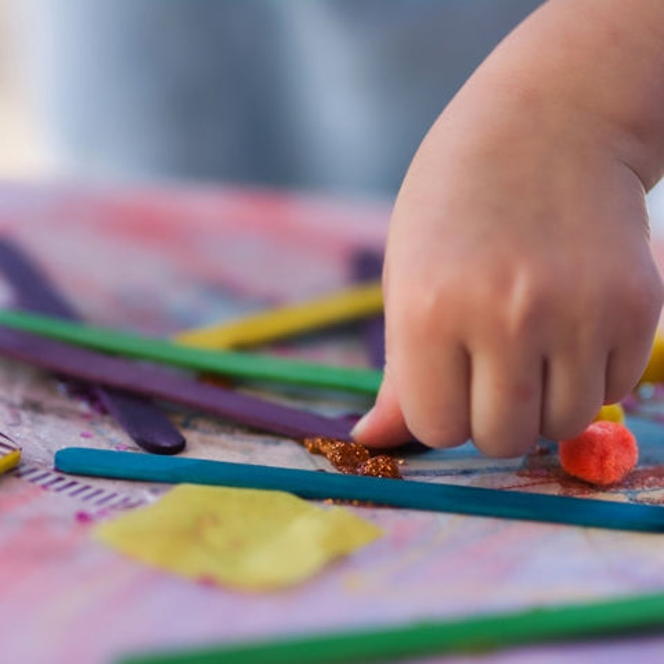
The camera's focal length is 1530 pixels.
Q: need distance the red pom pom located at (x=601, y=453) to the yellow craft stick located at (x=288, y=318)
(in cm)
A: 10.2
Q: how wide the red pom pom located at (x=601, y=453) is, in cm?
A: 1.3
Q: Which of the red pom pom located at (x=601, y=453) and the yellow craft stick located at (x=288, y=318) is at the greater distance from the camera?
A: yellow craft stick
